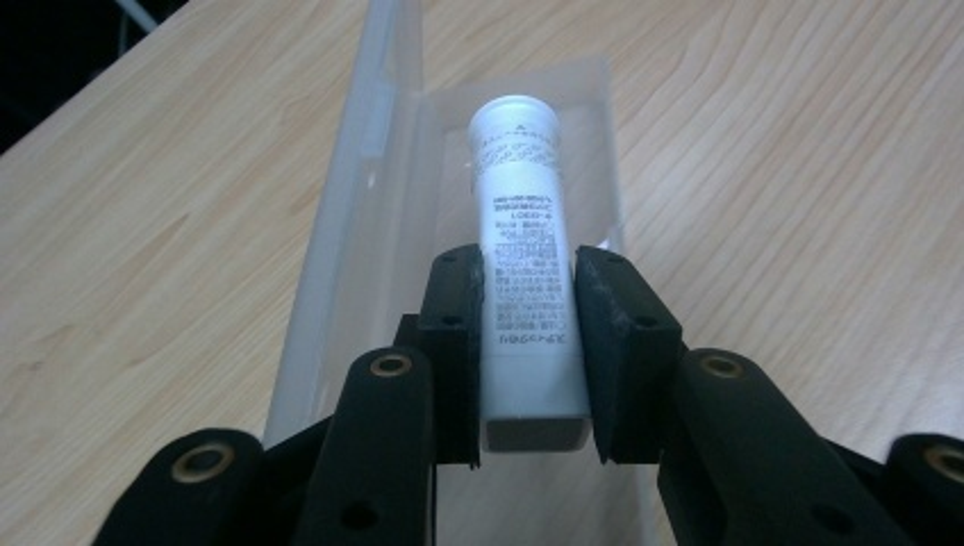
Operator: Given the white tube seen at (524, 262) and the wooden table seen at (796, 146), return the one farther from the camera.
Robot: The wooden table lies farther out.
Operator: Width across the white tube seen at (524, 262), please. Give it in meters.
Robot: Just about 0.017 meters.
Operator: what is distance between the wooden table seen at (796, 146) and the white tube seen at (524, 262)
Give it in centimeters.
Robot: I get 11.9 centimeters.
